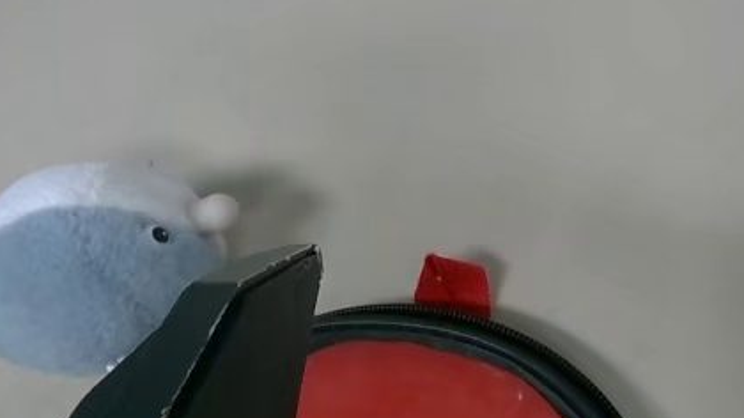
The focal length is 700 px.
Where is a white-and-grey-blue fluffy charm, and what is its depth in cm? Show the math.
Pixel: (77, 263)
Edges: (13, 360), (152, 169)
Size in the image = sqrt((152 - 13)**2 + (360 - 169)**2) = 236 px
True size ~ 7.1 cm
Distance from the camera = focal length * true size / size in the image = 700 * 7.1 / 236 = 21.1 cm
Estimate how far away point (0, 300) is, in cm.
20.7
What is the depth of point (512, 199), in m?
0.245
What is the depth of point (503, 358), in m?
0.204
